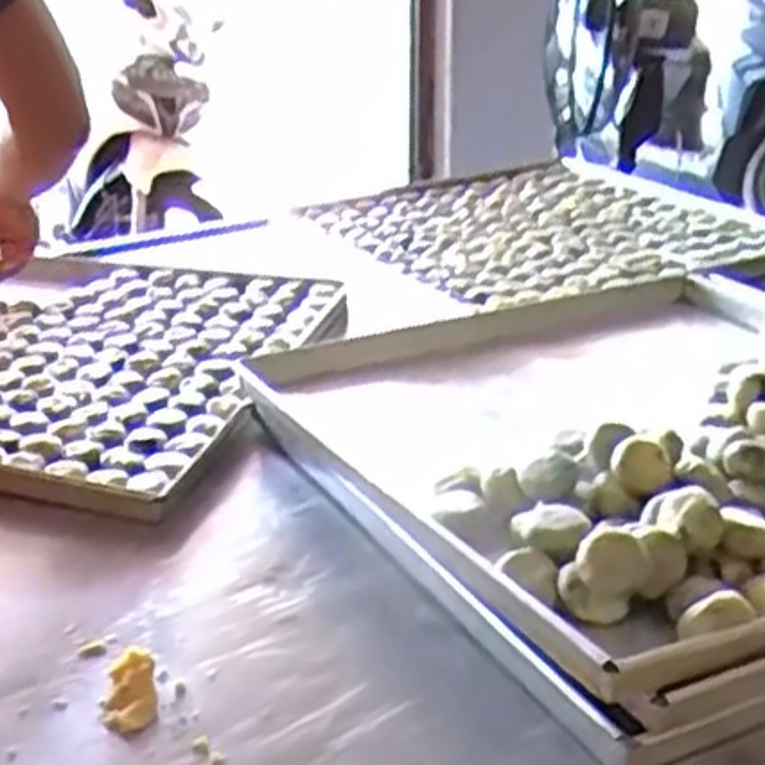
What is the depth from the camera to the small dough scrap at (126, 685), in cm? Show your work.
Edges: (129, 646), (129, 735)
Real span across the line of sight ~ 5.4 cm
Apparent span = 735 - 646 = 89 px
Focal length ~ 1150 px
Distance from the camera = focal length * real span / apparent span = 1150 * 5.4 / 89 = 69.8 cm
